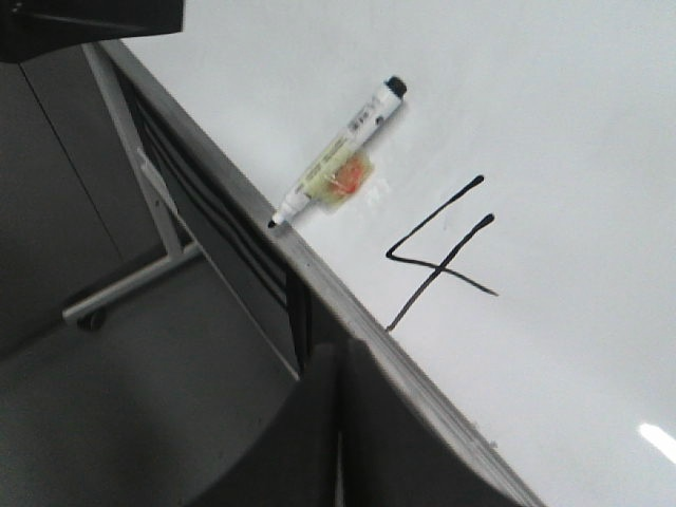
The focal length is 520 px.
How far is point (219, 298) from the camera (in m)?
1.406
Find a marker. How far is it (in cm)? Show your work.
Pixel: (308, 189)
Opposite edges: (279, 223), (400, 81)
Span in the image = sqrt((400 - 279)^2 + (223 - 81)^2) = 187 px
Physical span ≈ 12.7 cm
Distance from the camera = focal length * physical span / span in the image = 520 * 12.7 / 187 = 35.3 cm
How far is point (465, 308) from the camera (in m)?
0.295
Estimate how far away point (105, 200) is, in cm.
114.0
